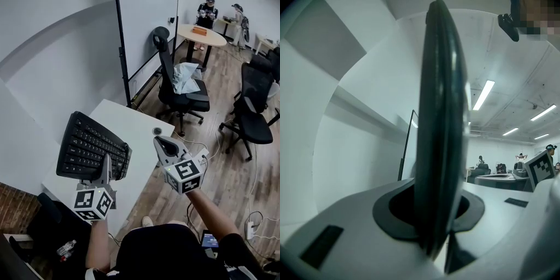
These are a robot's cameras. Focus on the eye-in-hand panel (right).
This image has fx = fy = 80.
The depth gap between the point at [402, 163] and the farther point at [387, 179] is 22.2 cm.
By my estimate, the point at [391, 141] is 107.1 cm from the camera.
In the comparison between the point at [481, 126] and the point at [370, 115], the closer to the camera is the point at [370, 115].
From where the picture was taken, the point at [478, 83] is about 181.1 cm away.
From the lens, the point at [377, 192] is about 6.8 cm away.
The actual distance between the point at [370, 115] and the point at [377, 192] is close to 79.7 cm.
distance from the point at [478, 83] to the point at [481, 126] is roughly 323.7 cm
